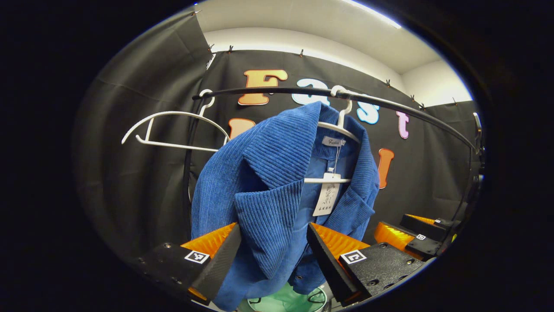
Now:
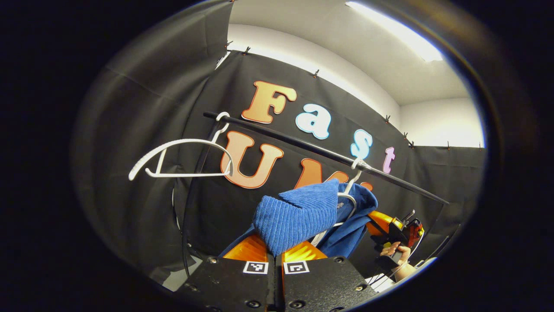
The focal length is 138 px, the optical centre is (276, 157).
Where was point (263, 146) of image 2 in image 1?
hidden
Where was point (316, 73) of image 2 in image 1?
[301, 53]
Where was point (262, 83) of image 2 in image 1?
[252, 71]
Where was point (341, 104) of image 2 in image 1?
[335, 74]
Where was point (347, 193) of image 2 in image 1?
[341, 127]
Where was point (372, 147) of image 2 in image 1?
[380, 110]
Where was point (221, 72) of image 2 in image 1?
[212, 71]
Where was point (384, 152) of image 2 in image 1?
[395, 115]
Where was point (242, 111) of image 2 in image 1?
[238, 99]
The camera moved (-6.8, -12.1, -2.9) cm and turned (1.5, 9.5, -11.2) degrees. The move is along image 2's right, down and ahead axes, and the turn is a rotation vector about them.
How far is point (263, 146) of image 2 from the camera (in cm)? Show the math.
Match in image 1: hidden, so can't triangulate
Estimated depth: about 74.1 cm
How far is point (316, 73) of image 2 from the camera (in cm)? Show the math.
Match in image 1: (301, 53)
Lens distortion: too large to triangulate
Estimated depth: about 84.3 cm
